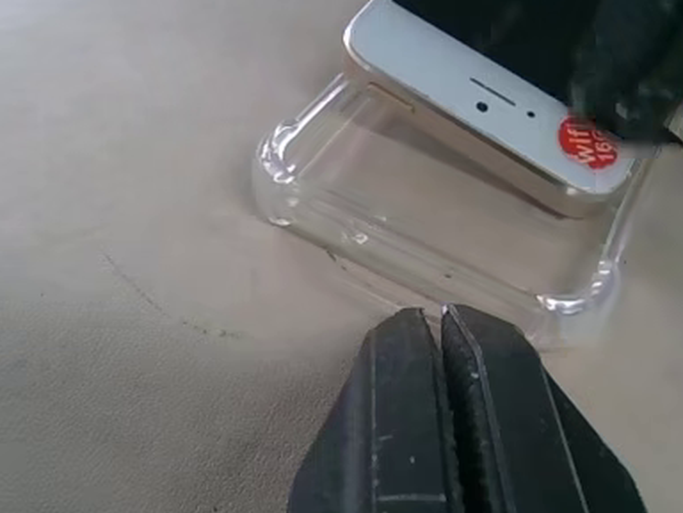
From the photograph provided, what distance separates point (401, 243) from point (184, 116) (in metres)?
0.045

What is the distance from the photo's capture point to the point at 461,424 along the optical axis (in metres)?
0.068

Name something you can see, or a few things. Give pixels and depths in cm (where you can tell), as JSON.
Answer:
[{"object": "clear plastic phone case", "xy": [425, 218]}, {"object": "white smartphone", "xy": [520, 32], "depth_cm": 12.5}]

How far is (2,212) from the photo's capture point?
11.2cm

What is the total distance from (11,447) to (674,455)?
0.089 metres

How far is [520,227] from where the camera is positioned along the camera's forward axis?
0.117 metres

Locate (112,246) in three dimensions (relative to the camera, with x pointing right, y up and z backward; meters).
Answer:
(-0.035, 0.001, -0.110)

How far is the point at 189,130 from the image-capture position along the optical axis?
124 mm

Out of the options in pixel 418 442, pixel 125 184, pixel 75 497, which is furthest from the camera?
pixel 125 184

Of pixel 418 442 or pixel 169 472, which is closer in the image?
pixel 418 442

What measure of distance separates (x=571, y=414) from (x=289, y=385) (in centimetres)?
4.3

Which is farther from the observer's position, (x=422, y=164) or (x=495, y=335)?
(x=422, y=164)

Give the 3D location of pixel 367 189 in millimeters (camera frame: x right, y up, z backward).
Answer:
(4, 11, -119)

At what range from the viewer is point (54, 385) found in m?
0.096

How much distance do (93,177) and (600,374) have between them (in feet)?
0.284

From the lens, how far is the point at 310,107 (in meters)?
0.127

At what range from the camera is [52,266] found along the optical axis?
0.351 feet

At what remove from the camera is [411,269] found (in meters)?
0.111
